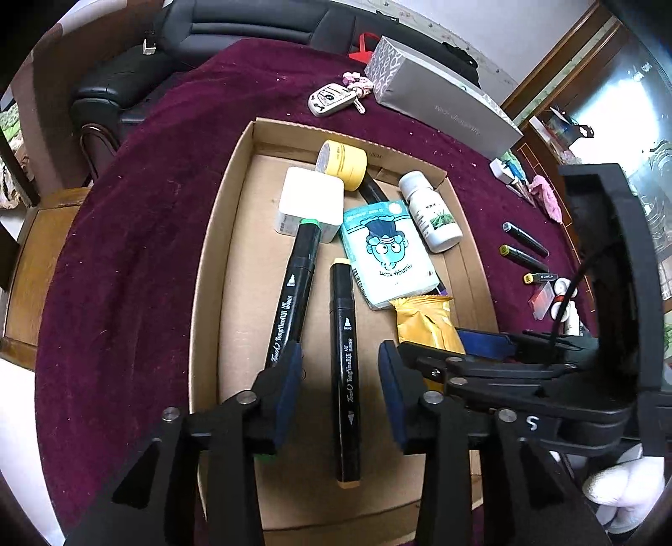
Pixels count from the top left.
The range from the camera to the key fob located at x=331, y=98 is 26.4 centimeters.
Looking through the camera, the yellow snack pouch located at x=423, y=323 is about 15.6 centimeters away.
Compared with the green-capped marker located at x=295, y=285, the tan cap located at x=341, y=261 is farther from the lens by 3.8 centimeters.
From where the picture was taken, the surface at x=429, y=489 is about 4.5 centimeters away.
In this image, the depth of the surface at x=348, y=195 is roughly 21.6 centimeters.
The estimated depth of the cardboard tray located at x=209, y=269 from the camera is 12.5 centimeters.
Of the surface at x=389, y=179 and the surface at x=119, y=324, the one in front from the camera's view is the surface at x=119, y=324.
